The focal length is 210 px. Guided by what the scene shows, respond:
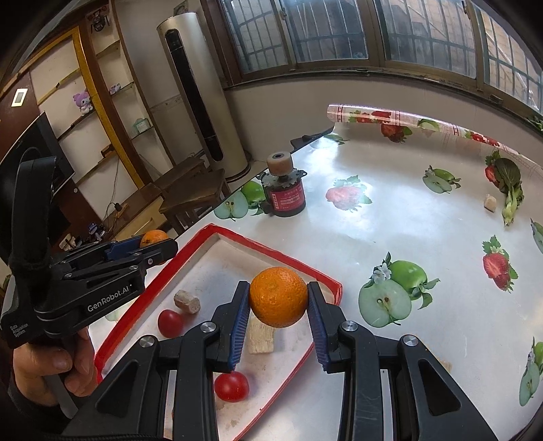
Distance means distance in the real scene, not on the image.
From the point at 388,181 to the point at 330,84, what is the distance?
1119 mm

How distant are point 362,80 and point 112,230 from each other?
6.723 ft

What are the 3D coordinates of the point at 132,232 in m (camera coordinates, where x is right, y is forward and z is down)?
(-1.157, 1.389, -0.010)

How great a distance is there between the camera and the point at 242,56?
1415 mm

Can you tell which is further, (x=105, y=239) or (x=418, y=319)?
(x=105, y=239)

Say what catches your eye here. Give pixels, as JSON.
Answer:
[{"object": "small pale chunk", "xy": [489, 203]}]

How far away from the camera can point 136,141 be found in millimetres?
1428

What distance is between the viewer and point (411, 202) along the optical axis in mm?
272

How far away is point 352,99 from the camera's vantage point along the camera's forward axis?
3.344ft

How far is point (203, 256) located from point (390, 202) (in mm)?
289

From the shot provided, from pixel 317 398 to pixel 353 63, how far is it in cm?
149.7

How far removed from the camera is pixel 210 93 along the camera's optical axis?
1.390m

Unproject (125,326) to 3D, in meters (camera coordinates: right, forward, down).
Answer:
(-0.205, 0.206, 0.124)

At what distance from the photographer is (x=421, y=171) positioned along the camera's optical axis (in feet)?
1.037

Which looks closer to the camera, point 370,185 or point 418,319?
point 418,319

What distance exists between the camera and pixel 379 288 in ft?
0.659

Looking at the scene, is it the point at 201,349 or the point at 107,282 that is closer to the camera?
the point at 201,349

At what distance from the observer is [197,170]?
1340mm
